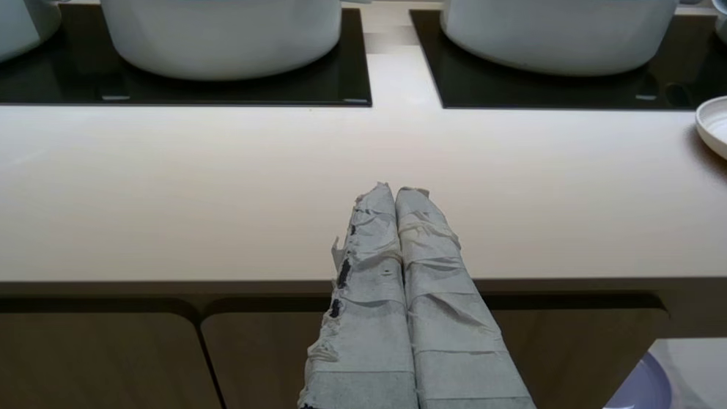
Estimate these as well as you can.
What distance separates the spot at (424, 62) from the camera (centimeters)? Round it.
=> 68
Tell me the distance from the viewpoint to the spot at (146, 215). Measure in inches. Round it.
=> 16
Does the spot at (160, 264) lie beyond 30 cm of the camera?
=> yes
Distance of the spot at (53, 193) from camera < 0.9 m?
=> yes
